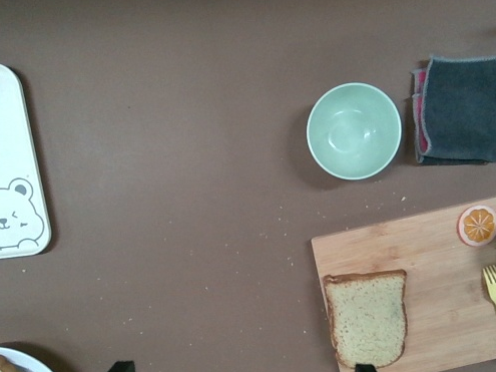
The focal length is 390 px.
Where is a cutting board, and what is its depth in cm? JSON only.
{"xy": [453, 324], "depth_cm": 56.7}
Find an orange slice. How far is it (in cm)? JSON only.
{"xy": [479, 221], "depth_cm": 54.0}
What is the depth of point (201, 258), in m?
0.57
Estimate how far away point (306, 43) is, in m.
0.53
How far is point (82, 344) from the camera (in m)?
0.59
